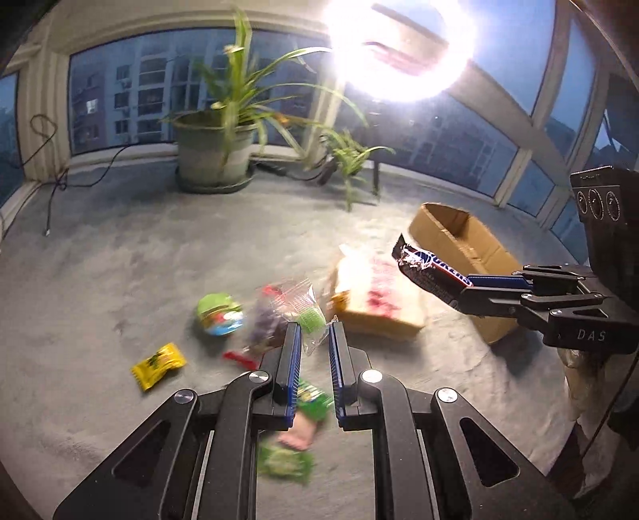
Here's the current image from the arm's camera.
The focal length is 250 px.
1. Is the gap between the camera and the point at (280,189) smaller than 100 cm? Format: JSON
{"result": true}
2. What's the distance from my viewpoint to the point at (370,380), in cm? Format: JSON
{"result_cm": 7.6}
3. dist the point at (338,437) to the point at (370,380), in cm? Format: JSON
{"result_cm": 13.5}
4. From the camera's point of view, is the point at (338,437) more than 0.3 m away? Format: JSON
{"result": false}
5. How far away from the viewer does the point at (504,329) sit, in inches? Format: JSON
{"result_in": 9.7}
